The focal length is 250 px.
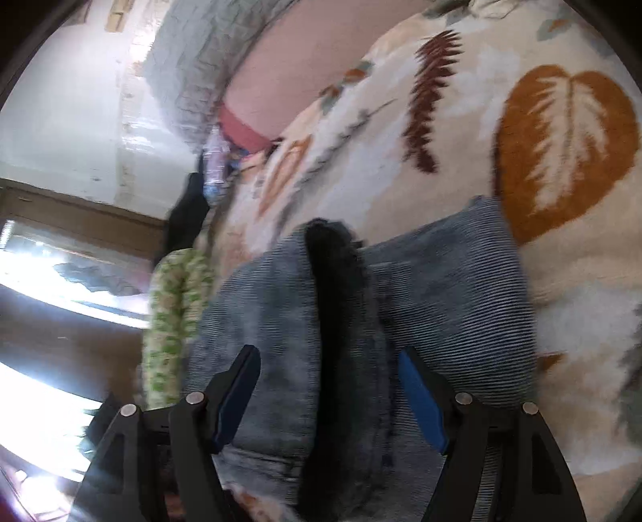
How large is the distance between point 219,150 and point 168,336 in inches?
19.04

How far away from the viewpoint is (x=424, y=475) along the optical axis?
91 millimetres

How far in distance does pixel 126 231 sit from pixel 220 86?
3.394 ft

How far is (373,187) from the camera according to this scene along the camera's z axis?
7.82 inches

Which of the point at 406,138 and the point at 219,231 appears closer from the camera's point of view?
the point at 406,138

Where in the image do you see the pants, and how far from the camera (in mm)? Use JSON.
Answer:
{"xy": [454, 305], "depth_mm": 105}

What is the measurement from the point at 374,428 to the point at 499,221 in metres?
0.12

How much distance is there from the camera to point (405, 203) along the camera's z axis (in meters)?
0.17

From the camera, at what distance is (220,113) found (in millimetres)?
435

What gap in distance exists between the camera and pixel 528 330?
7.5cm

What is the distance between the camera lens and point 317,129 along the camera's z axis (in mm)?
327

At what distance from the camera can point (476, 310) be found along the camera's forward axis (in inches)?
3.70

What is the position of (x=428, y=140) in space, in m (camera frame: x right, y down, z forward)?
(0.081, -0.111, 0.158)

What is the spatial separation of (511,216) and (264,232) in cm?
33.9

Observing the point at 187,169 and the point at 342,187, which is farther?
the point at 187,169

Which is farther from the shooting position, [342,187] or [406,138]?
[342,187]

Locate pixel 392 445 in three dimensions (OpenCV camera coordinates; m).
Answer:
(0.038, 0.091, 0.113)

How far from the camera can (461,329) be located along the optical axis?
0.10 meters
